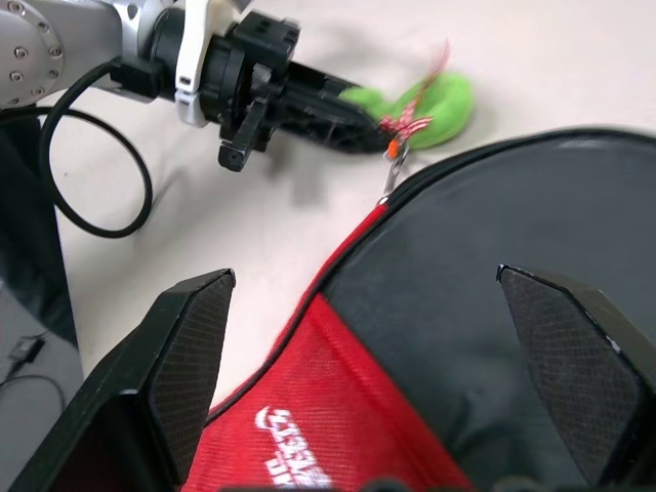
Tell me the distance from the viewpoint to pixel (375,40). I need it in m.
0.316 metres.

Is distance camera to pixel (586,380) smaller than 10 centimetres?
Yes.

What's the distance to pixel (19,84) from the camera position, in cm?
19.6 centimetres.

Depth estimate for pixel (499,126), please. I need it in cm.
23.6 centimetres.

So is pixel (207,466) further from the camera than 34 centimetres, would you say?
No.

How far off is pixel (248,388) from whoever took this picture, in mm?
174 millimetres.

